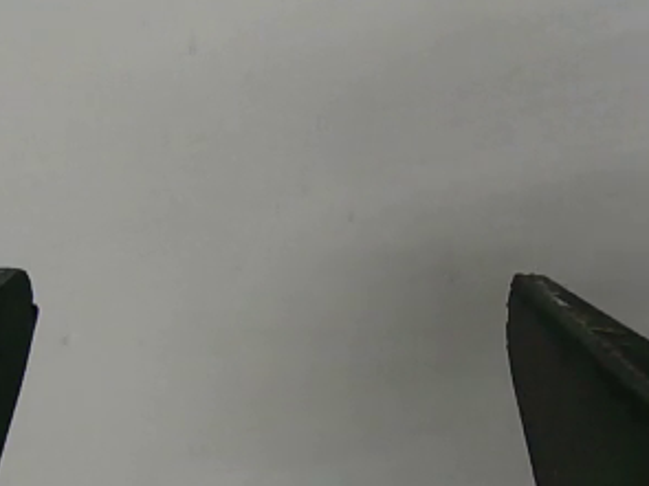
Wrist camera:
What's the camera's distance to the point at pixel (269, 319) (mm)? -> around 333 mm
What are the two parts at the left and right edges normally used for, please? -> Gripping and holding objects.
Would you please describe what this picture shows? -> Two dark gripper fingers reach in from the lower left and lower right in front of a plain, pale grey surface with a few faint specks and soft shadows.
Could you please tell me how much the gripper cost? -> Sorry, the photo can't show that.
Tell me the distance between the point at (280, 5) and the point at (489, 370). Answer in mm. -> around 147 mm
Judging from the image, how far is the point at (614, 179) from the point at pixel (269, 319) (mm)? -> around 136 mm
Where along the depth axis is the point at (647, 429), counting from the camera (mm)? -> around 91 mm
